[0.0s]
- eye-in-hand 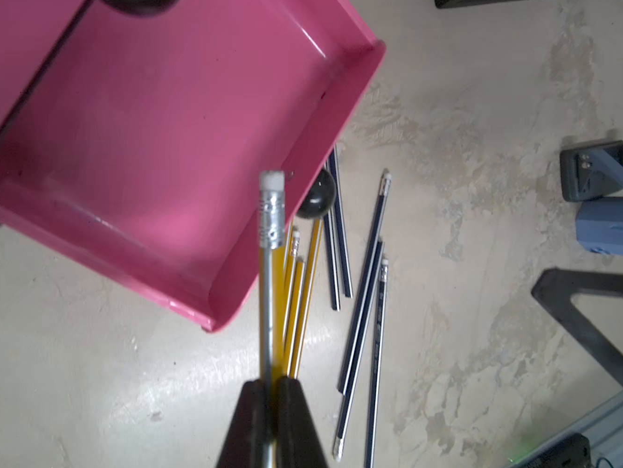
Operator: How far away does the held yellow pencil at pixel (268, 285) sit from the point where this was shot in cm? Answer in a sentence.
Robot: The distance between the lens and the held yellow pencil at pixel (268, 285) is 8.3 cm.
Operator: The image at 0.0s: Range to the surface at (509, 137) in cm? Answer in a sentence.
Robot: The distance from the camera to the surface at (509, 137) is 35.2 cm.
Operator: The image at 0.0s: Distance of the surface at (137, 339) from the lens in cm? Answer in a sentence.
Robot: The z-distance from the camera to the surface at (137, 339) is 21.6 cm.
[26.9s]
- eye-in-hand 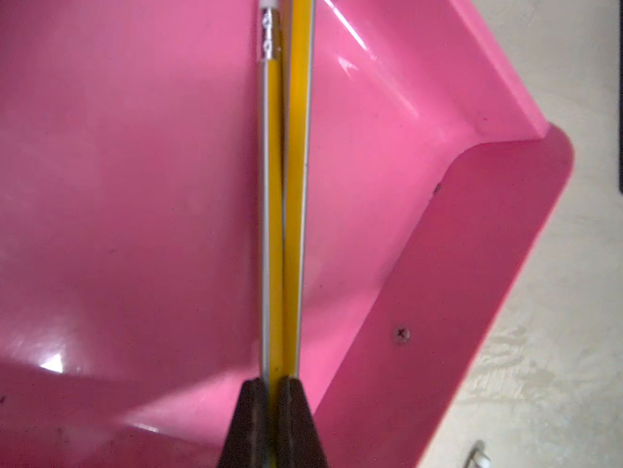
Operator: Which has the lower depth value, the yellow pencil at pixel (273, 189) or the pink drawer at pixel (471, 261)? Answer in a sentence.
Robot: Of the yellow pencil at pixel (273, 189) and the pink drawer at pixel (471, 261), the shallower in depth is the yellow pencil.
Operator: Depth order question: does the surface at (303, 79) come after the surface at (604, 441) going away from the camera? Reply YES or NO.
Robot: NO.
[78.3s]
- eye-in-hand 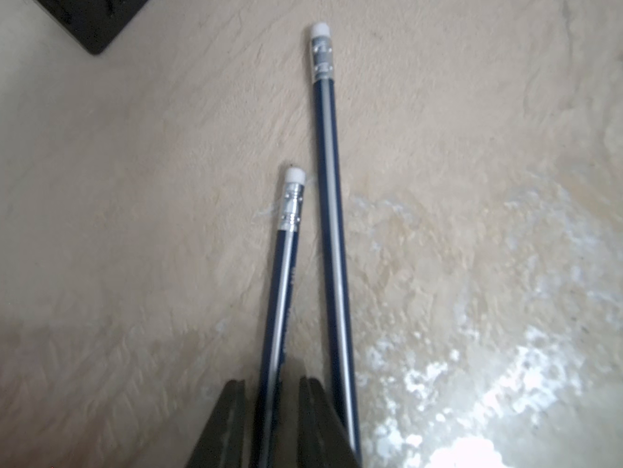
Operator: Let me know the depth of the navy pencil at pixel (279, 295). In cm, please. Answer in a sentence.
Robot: The distance between the lens and the navy pencil at pixel (279, 295) is 8.9 cm.
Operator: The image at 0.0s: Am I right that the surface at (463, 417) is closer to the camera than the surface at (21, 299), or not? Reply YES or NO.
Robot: NO.
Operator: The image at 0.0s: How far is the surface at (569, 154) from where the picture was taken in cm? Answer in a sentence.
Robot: The distance from the camera to the surface at (569, 154) is 37.9 cm.
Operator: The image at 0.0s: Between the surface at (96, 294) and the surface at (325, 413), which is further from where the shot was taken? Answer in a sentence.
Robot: Of the surface at (325, 413) and the surface at (96, 294), the camera is farther from the surface at (325, 413).
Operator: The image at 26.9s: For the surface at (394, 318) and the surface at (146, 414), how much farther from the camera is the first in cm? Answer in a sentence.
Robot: From the viewpoint, the surface at (394, 318) is farther than the surface at (146, 414) by approximately 2.8 cm.
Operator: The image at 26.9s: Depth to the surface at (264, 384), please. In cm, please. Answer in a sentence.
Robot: The surface at (264, 384) sits 8.8 cm from the camera.
